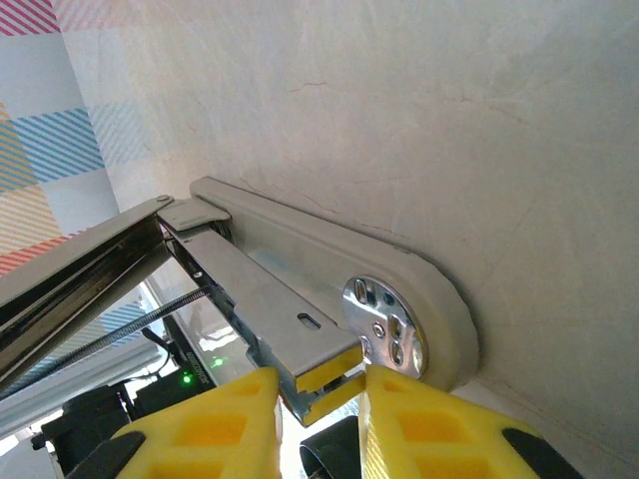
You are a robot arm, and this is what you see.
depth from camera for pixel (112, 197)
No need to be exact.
About 23in.
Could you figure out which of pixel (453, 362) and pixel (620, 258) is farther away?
Pixel (453, 362).
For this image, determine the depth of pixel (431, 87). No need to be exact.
About 3in.
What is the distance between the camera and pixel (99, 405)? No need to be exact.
About 14in.
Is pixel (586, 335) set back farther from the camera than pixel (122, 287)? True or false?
False.
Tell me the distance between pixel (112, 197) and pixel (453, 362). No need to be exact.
About 24in.
